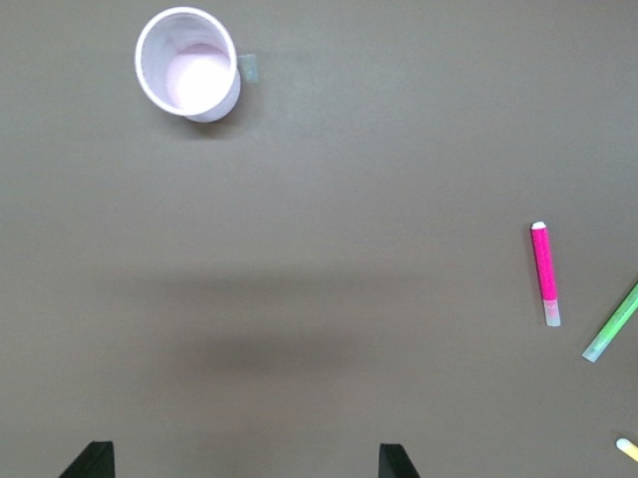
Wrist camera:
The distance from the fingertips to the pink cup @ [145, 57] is 39.1 cm.
